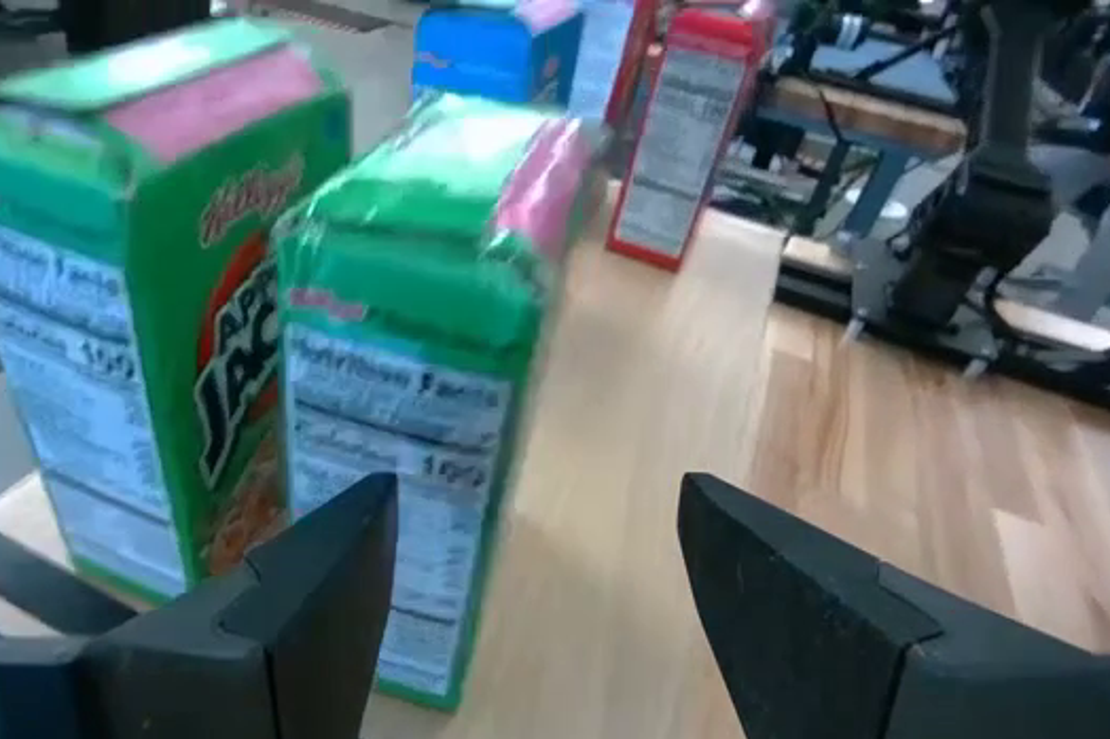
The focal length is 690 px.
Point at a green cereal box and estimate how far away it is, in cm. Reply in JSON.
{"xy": [422, 244], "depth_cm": 9.3}
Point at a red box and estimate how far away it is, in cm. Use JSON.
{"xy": [719, 41], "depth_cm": 29.9}
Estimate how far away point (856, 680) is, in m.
0.064
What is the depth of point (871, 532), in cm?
44.6
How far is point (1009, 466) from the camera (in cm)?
52.2
